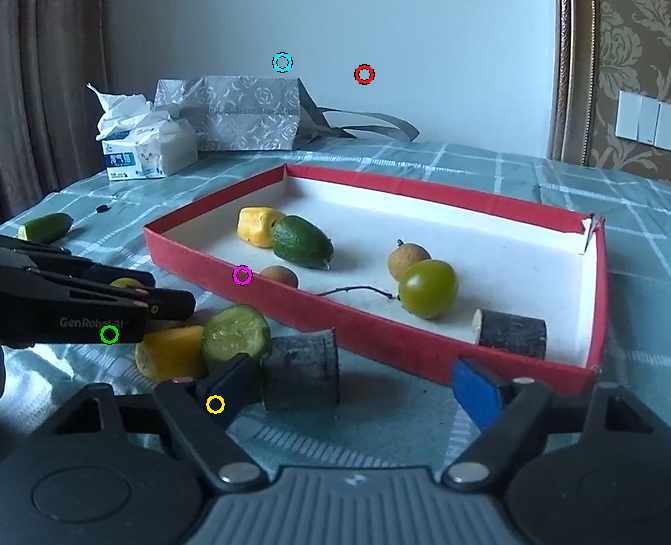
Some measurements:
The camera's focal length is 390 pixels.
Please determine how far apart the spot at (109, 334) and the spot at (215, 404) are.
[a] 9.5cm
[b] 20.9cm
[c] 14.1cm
a

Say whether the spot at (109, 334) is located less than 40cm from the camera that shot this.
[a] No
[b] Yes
b

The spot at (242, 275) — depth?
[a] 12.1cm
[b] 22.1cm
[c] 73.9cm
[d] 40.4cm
b

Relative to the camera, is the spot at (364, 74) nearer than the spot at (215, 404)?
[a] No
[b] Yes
a

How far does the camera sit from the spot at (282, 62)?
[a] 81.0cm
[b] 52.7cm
a

